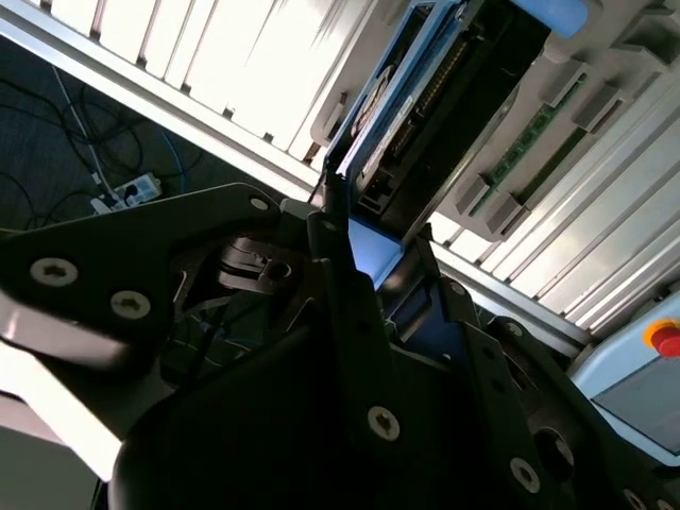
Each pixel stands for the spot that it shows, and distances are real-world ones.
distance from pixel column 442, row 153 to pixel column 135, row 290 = 10 cm.
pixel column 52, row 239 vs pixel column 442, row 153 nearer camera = Pixel column 52, row 239.
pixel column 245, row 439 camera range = 6 cm.
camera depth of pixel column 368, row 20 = 32 cm.
